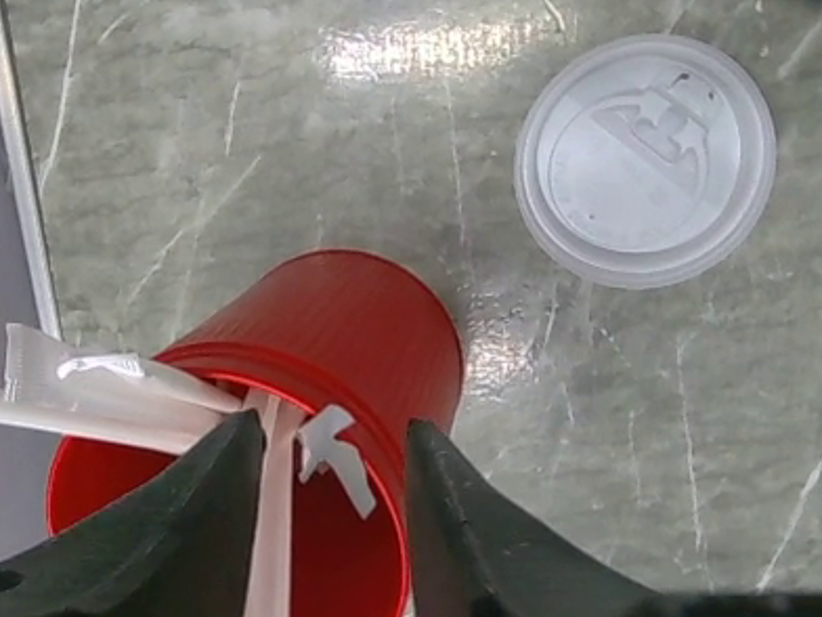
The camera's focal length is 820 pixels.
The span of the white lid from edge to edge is 94 mm.
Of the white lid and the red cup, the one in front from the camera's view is the red cup.
